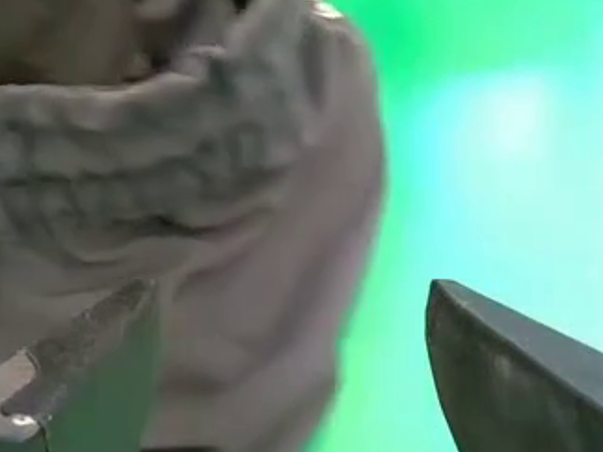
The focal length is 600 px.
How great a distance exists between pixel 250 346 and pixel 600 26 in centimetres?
23.3

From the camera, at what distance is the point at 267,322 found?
185 mm

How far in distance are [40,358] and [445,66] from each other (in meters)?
0.24

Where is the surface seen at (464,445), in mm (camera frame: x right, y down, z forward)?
(24, 33, 94)

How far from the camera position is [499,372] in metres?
0.08

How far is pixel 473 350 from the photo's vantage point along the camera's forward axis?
0.294 feet

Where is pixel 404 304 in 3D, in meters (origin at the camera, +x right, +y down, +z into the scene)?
(0.033, 0.025, 0.203)

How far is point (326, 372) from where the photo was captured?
0.592 ft

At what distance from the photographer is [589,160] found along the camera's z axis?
24.7cm

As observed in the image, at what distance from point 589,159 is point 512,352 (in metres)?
0.19

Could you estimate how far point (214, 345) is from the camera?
0.584ft

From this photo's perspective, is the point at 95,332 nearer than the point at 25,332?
Yes

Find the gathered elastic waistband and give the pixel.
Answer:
[32,170]

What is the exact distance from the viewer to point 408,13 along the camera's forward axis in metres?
0.30

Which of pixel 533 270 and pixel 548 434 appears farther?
pixel 533 270

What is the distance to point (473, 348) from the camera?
90mm

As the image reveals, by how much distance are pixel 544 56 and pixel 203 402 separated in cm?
21.7

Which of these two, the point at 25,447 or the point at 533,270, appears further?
the point at 533,270
